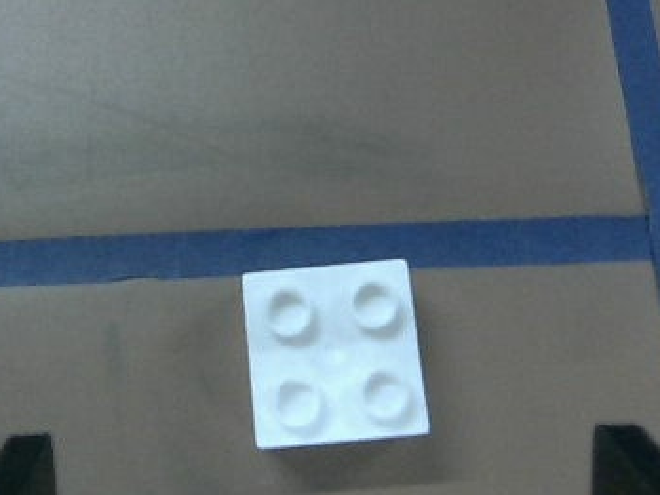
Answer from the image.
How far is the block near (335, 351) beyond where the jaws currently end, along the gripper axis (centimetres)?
The block near (335, 351): 0.7 centimetres.
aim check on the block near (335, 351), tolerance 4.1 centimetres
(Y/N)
Y
